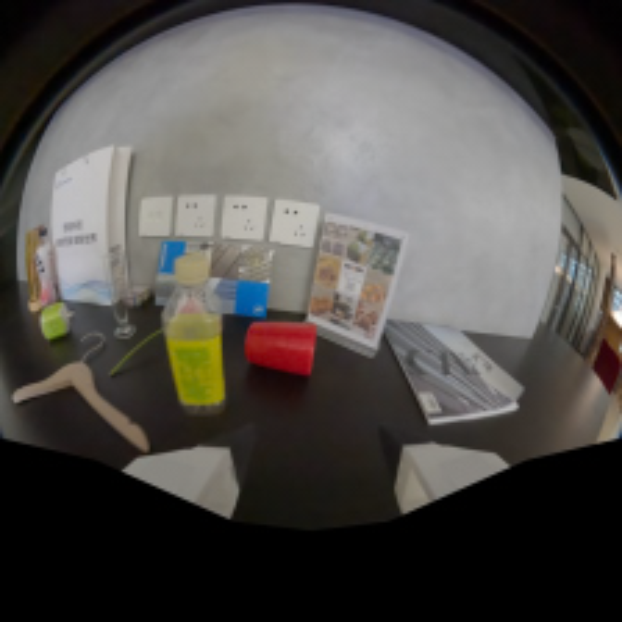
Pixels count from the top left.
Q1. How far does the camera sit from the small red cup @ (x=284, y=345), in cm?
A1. 31.2

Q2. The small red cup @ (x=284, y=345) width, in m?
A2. 0.060

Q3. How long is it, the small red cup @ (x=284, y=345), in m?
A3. 0.090

